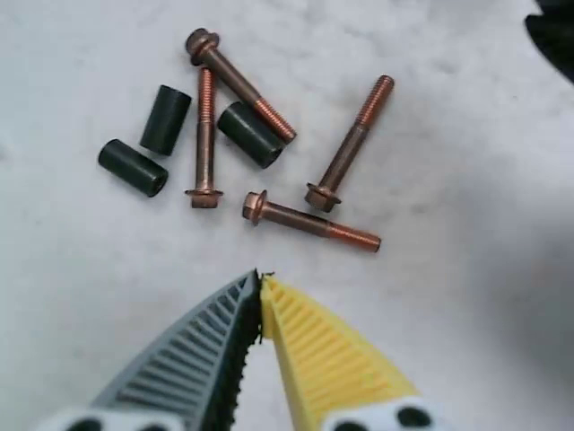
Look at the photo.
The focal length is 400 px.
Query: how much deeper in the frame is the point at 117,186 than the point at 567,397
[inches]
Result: 1.6 inches.
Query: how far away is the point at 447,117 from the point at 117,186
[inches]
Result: 7.5 inches.
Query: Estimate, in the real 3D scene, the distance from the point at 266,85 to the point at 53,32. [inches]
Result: 5.4 inches.
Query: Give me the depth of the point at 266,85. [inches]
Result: 8.7 inches.
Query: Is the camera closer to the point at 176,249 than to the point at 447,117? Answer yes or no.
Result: No.
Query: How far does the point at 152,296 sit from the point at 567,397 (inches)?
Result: 9.1 inches.
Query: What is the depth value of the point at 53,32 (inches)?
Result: 9.6 inches.
